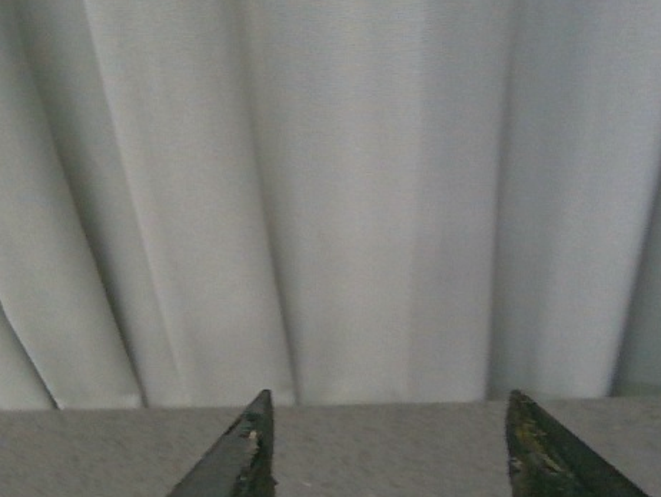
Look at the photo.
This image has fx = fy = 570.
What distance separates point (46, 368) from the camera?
Estimated at 48.7 centimeters.
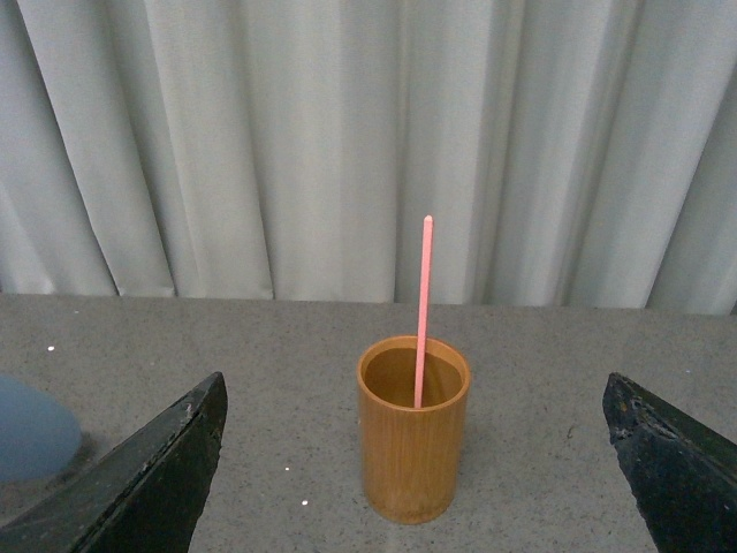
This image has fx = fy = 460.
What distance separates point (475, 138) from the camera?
Estimated at 52.9 centimeters.
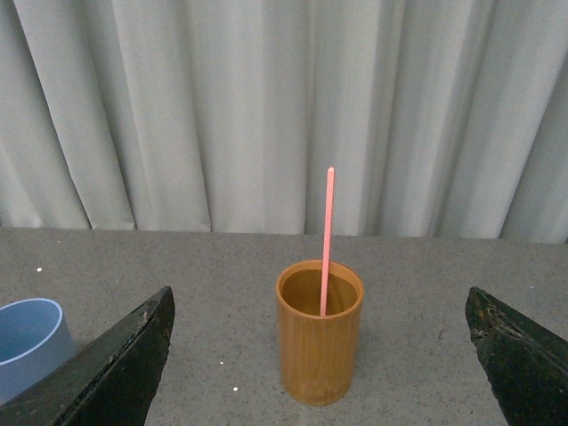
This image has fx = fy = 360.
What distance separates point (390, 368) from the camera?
Estimated at 40.0 centimeters.
